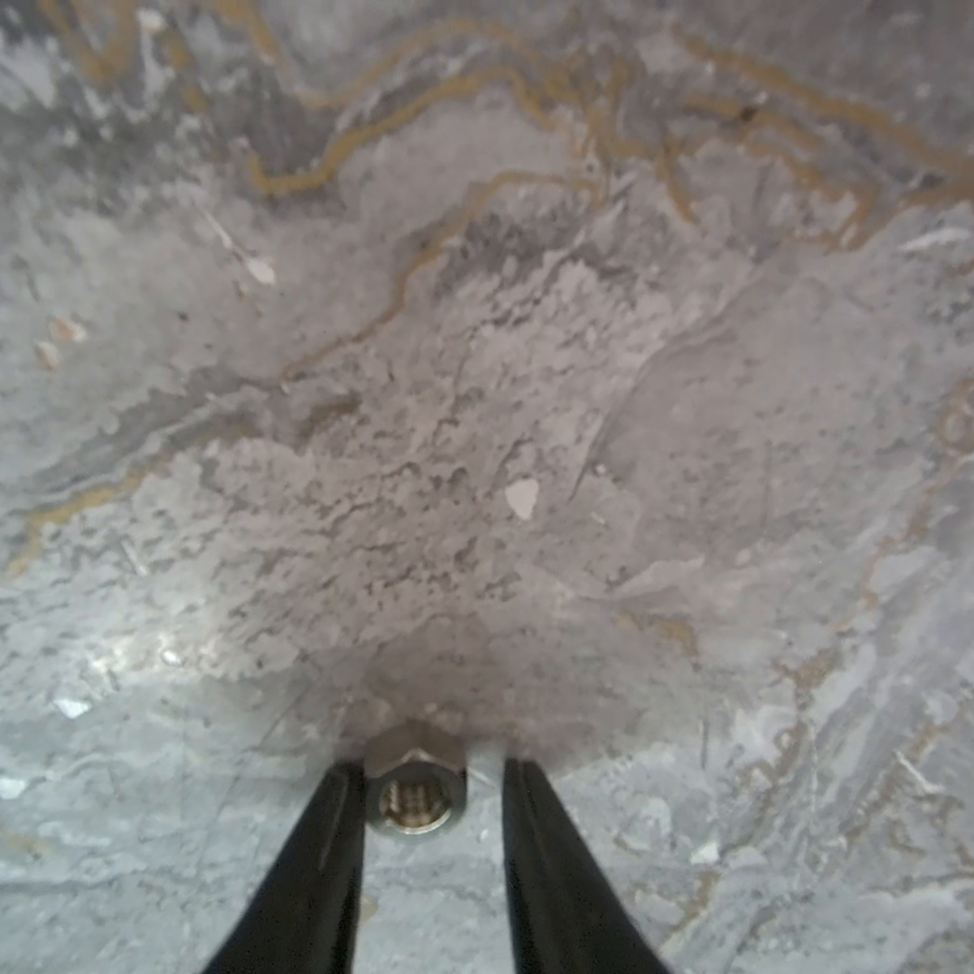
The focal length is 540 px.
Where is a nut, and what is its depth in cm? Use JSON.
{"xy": [413, 759], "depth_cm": 9.0}
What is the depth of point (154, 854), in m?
0.095
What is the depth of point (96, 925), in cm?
9.9
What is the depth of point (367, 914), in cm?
10.5
